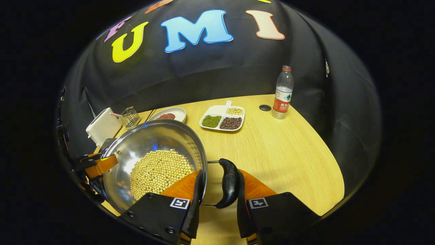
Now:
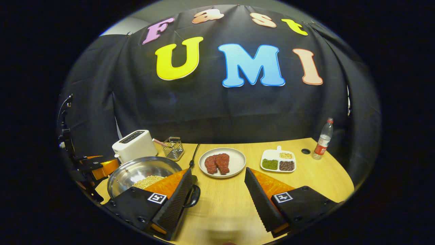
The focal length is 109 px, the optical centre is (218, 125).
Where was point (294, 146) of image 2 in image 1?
[251, 102]
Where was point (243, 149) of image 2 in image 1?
[192, 108]
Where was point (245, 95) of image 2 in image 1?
[189, 56]
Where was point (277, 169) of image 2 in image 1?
[217, 127]
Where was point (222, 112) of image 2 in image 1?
[168, 76]
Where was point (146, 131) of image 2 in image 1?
[108, 108]
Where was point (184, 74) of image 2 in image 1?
[132, 53]
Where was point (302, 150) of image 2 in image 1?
[261, 107]
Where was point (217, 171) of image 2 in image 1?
hidden
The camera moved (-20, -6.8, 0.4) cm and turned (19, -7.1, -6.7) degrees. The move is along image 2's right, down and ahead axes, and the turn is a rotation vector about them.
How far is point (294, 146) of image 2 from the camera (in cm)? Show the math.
Match in image 1: (251, 102)
Lens distortion: too large to triangulate
Depth by eye ≈ 50.4 cm
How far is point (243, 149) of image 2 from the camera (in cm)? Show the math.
Match in image 1: (192, 108)
Lens distortion: too large to triangulate
Depth by eye ≈ 55.9 cm
